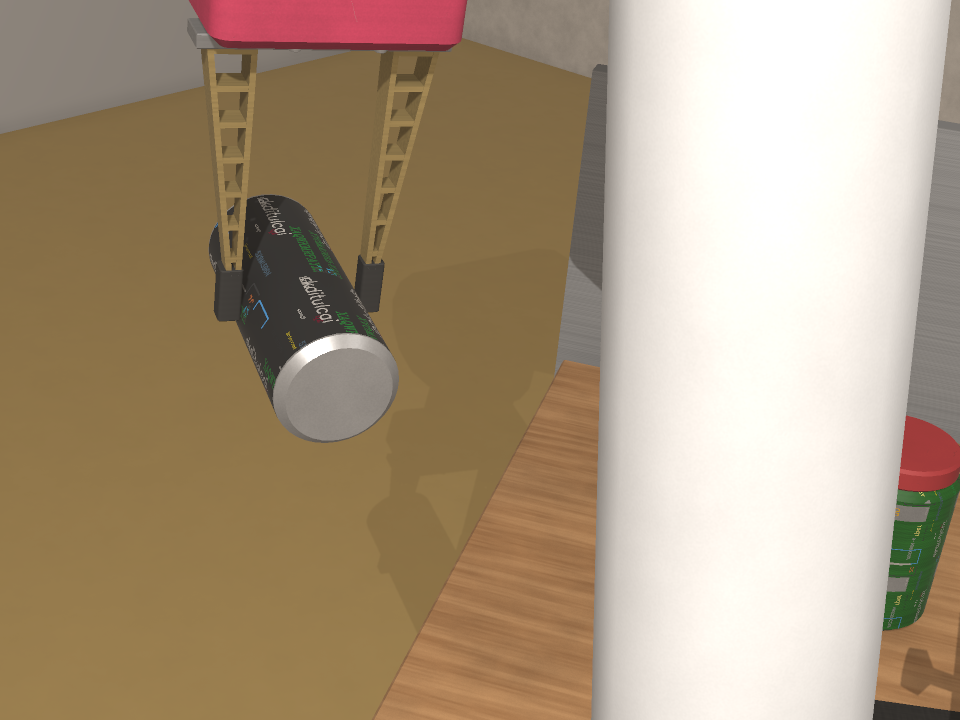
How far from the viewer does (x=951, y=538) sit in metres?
1.01

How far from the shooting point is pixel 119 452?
223.0 centimetres

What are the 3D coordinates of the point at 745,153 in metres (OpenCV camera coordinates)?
(0.060, -0.047, 0.316)

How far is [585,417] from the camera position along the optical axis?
1.12 metres

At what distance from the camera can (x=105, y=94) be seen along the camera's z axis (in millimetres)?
3623

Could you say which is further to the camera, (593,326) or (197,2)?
(593,326)

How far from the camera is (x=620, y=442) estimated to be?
1.193ft

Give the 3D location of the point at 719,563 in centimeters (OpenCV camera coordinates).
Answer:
(6.1, 5.2, 35.3)

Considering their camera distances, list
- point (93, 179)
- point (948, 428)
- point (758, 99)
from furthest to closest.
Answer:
point (93, 179)
point (948, 428)
point (758, 99)

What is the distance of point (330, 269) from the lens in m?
0.60

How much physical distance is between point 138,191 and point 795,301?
3.00 meters

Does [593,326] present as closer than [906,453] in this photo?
No

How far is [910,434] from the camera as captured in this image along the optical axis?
0.89 metres

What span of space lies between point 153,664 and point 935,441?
1.21 meters

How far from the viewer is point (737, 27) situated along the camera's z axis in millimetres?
308

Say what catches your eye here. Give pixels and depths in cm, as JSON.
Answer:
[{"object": "can", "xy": [308, 326], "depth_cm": 55.9}]

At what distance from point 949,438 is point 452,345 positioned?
179.1cm

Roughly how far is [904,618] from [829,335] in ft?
2.07
